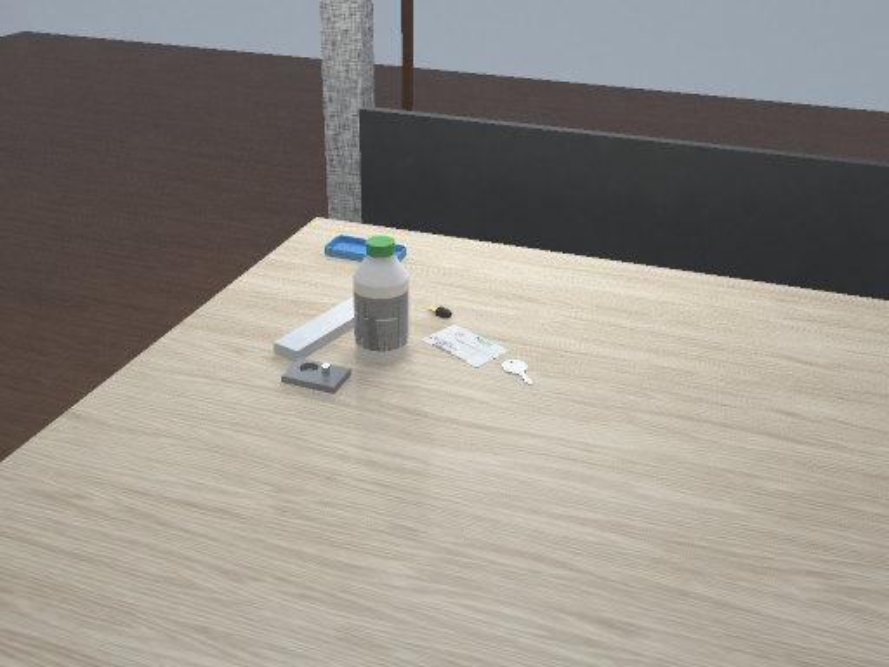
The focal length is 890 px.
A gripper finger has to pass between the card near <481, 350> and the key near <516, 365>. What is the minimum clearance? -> 15 mm
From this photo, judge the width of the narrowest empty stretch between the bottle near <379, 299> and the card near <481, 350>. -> 21 mm
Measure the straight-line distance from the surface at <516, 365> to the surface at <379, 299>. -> 165 mm
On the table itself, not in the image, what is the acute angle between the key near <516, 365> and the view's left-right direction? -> 50°
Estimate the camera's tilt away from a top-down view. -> 61°
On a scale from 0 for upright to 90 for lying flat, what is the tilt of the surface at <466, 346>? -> 90°
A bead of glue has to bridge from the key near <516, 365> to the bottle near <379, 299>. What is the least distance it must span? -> 106 mm
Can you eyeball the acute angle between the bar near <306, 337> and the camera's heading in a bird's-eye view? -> 33°
